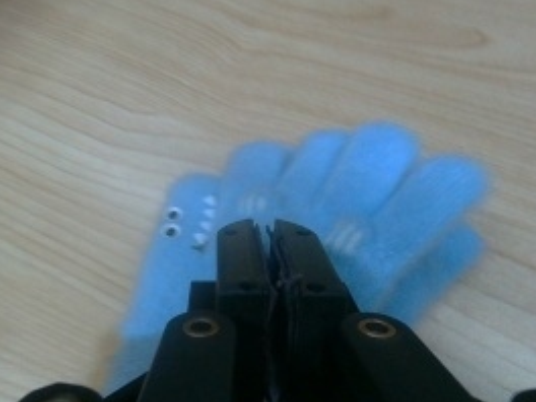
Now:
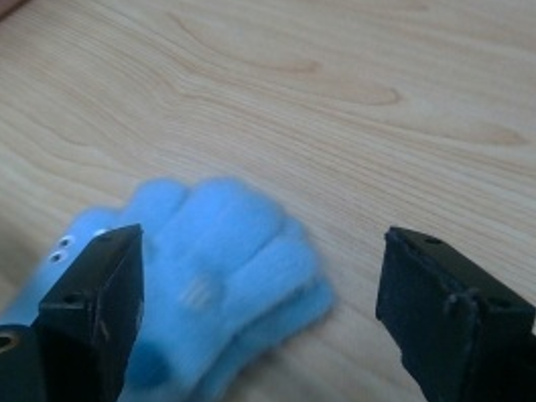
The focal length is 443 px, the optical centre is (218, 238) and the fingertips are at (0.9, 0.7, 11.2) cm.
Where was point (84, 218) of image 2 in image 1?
[181, 189]
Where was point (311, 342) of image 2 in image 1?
[470, 293]
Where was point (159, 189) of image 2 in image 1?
[258, 153]
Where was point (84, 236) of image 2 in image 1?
[191, 206]
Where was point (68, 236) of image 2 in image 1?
[172, 208]
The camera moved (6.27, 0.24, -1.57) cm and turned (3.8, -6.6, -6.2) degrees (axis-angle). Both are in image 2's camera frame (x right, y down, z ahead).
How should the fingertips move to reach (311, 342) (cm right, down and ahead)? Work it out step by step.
Match in image 1: (470, 293)
Lens distortion: small
Without the rotation = (470, 293) rotated by (-3.8, 6.6, 6.2) degrees = (537, 361)
Disparity in x = 537 − 311 = 226 px
Pixels from centre = 537 − 218 = 319 px
Depth = (focal length × move right − pixels from centre × move ahead) / disparity = (443 × 6.27 − 319 × (-1.57)) / 226 = (2777.61 − (-500.83)) / 226 = 3278.44 / 226 = 14.5 cm
Right of the camera = (x − centre x) × depth / focal length = (311 − 218) × 14.5 / 443 = 3.0 cm
Down from the camera = (y − centre y) × depth / focal length = (342 − 238) × 14.5 / 443 = 3.4 cm
Offset = (right, down, depth) − fingertips = (3.0, 3.4, 14.5) − (0.9, 0.7, 11.2) = (2.1, 2.7, 3.3) cm
Would closing now pinch that exact spot? no
